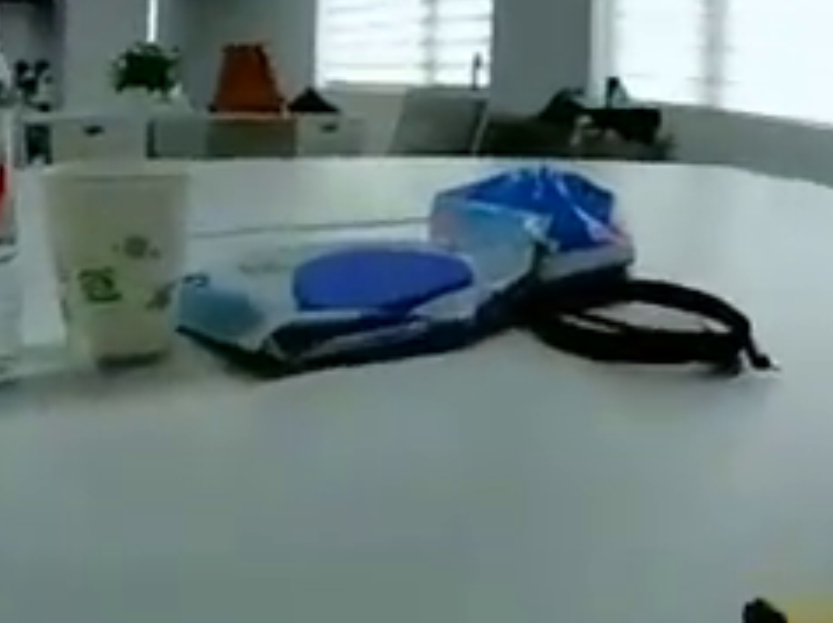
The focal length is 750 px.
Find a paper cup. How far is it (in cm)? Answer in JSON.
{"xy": [117, 218], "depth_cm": 29.4}
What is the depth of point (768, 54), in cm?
233.4
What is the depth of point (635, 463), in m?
0.245
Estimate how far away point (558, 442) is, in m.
0.263
